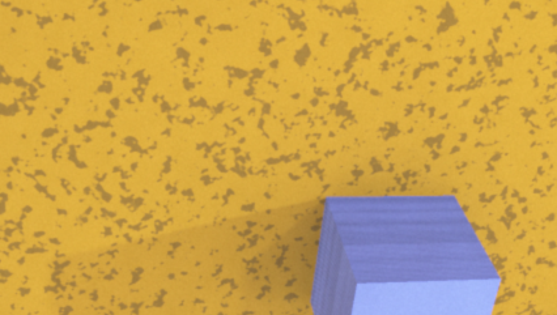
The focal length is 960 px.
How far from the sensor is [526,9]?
22.9 centimetres

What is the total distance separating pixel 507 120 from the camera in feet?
0.80

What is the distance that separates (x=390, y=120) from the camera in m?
0.24

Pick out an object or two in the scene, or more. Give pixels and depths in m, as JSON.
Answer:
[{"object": "block", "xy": [400, 293], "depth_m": 0.223}]

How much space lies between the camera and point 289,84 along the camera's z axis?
0.751 ft

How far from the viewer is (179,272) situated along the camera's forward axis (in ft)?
0.83

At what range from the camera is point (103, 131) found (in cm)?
22.8

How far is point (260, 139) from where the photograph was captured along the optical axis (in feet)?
0.77

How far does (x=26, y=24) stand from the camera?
0.691 feet
